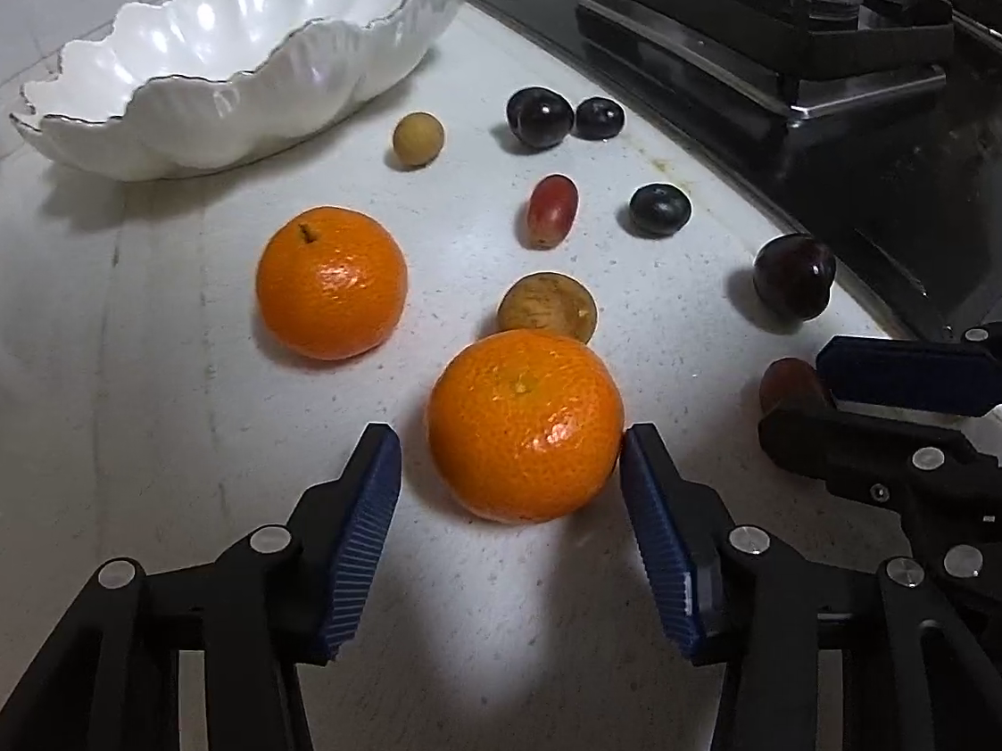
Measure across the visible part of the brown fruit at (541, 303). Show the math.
Physical size ≈ 2.6 cm
Edge pixels: (503, 298), (597, 312)
Size in pixels = √((597 − 503)² + (312 − 298)²) = 95 px
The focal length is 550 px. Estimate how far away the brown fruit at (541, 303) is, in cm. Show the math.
Distance from the camera = focal length × physical size / size in pixels = 550 × 2.6 / 95 = 15.1 cm
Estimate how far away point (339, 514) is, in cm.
8.5
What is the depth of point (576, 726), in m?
0.094
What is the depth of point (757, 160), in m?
0.216
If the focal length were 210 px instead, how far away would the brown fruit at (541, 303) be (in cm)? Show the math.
Distance from the camera = focal length × physical size / size in pixels = 210 × 2.6 / 95 = 5.7 cm
